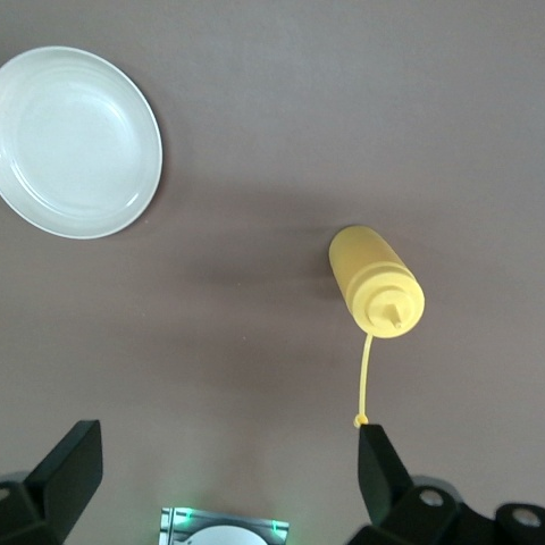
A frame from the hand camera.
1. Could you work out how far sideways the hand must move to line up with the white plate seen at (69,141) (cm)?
20.0 centimetres to the left, more or less.
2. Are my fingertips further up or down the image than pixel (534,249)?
In the image, the fingertips appear further down.
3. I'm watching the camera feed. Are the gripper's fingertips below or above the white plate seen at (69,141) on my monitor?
The gripper's fingertips appear below the white plate seen at (69,141) in the image.
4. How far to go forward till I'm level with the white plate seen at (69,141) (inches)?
13.6 inches or so.
